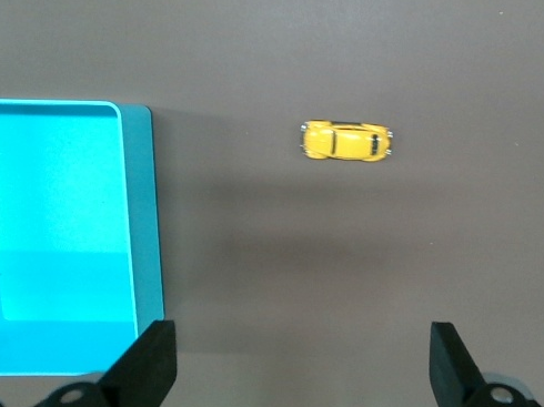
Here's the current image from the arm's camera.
How wide must the gripper open to fit around the yellow beetle car at 346,141? Report lengths in meters. Tell me briefly.
Answer:
Around 0.045 m across.
need distance the yellow beetle car at 346,141 to the teal bin at 68,291
Report lengths in meters. Tell me briefly.
Answer:
Estimated: 0.431 m.
How long is the yellow beetle car at 346,141 at its longest point? Report lengths in meters. Tell me briefly.
Answer:
Roughly 0.112 m.
